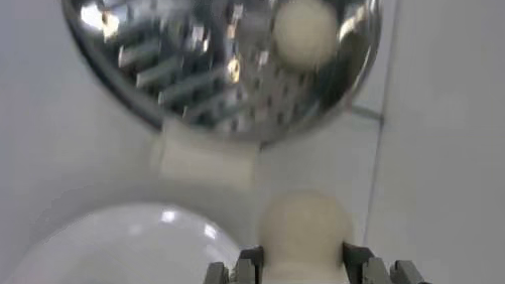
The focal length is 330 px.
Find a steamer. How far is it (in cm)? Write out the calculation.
Location: (217, 56)
Edge pixels: (91, 67), (371, 67)
Span in pixels = 371 - 91 = 280 px
Physical span: about 26.7 cm
Depth = focal length * physical span / span in pixels = 330 * 26.7 / 280 = 31.5 cm
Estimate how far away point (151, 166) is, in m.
0.452
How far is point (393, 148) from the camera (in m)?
0.603
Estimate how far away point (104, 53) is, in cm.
29.4
